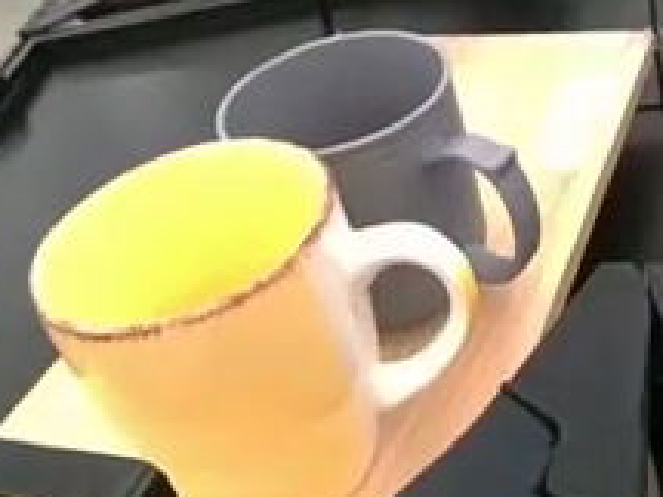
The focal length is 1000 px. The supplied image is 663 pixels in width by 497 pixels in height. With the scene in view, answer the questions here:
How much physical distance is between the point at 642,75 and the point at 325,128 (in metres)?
0.19

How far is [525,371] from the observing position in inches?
3.05

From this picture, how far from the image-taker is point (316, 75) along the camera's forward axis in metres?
0.40

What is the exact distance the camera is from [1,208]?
25.93 inches

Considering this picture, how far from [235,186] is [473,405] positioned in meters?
0.11

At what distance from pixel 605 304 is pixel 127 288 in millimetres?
239

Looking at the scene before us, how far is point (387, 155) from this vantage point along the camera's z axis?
33.3 centimetres

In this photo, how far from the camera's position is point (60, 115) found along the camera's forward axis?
74.3 cm

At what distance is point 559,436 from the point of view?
67 mm

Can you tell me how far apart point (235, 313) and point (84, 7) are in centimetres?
66.0

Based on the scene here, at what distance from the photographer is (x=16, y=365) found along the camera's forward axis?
0.53m

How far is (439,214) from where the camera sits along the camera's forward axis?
0.35m

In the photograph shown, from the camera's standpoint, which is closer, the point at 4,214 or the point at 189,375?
the point at 189,375

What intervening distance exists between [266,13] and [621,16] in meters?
0.29

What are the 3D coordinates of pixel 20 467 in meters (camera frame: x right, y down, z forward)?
(-0.051, 0.036, 0.190)

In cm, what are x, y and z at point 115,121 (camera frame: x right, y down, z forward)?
(-13.9, -8.7, 70.9)

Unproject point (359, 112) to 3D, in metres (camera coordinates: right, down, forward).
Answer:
(0.012, -0.054, 0.398)

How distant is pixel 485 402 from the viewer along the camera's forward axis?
13.55 inches

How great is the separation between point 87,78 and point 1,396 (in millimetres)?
332
